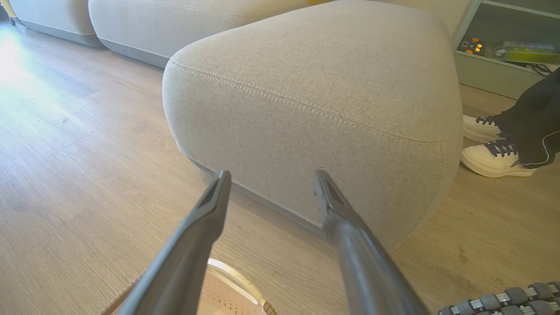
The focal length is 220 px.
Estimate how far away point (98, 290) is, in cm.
40.3
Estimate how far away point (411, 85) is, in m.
0.317
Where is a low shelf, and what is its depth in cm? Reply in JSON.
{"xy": [503, 65], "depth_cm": 108.9}
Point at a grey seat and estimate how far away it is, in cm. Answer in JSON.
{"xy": [315, 87], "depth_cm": 31.8}
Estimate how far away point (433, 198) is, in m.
0.297
